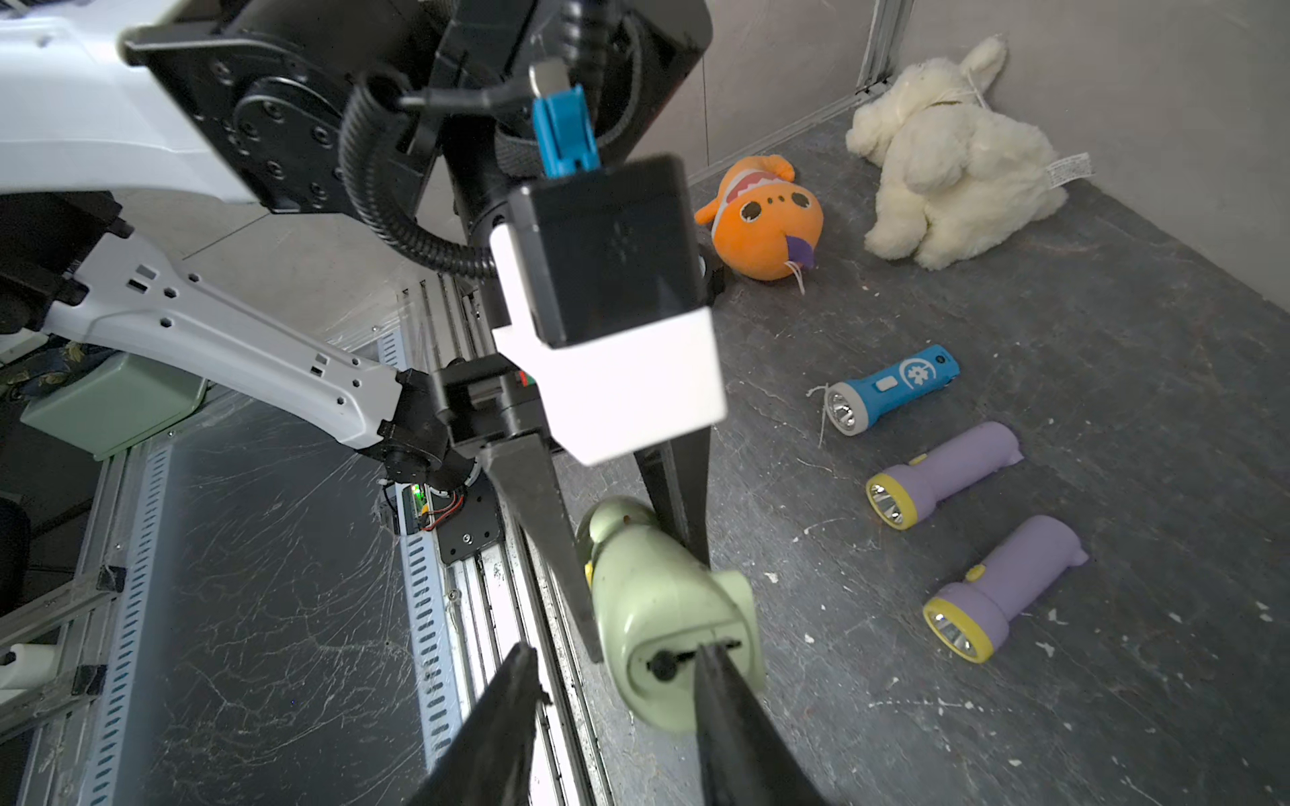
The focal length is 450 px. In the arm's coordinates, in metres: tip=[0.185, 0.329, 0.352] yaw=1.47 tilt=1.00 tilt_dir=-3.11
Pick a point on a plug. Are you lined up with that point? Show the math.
Plug: at (663, 667)
Where the gripper would land, going straight down: (636, 664)
Error right in the image ≈ 0.006 m
Error up in the image ≈ 0.000 m
Image right, in the arm's axes = (cos(yaw), sin(yaw)) = (cos(1.47), sin(1.47)) = (0.101, 0.995)
Image up, in the arm's axes = (-sin(yaw), cos(yaw)) = (-0.995, 0.101)
Move = error right × image right + error up × image up = 0.006 × (0.101, 0.995) + 0.000 × (-0.995, 0.101) = (0.001, 0.006) m
Target = tip + move = (0.185, 0.329) + (0.001, 0.006) = (0.186, 0.335) m
Distance to move = √(0.001² + 0.006²) = 0.006 m
Lined up (within 0.02 m)? 0.006 < 0.02, so yes
